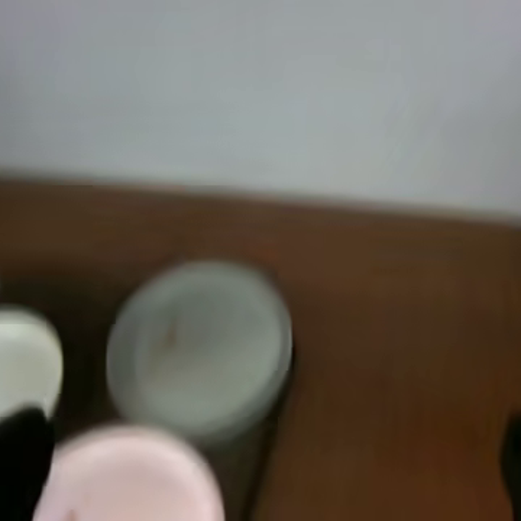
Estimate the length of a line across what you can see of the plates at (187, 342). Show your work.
Physical span ≈ 18.9 cm
Edges: (118, 318), (286, 377)
Span in the image = √((286 − 118)² + (377 − 318)²) = 178 px
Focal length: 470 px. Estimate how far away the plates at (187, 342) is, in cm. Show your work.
Distance = focal length × physical span / span in the image = 470 × 18.9 / 178 = 49.9 cm
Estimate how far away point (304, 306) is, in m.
0.531
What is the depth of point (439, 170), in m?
0.575
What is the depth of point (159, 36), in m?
0.525
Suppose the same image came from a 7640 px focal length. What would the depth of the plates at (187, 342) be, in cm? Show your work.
Distance = focal length × physical span / span in the image = 7640 × 18.9 / 178 = 811.2 cm
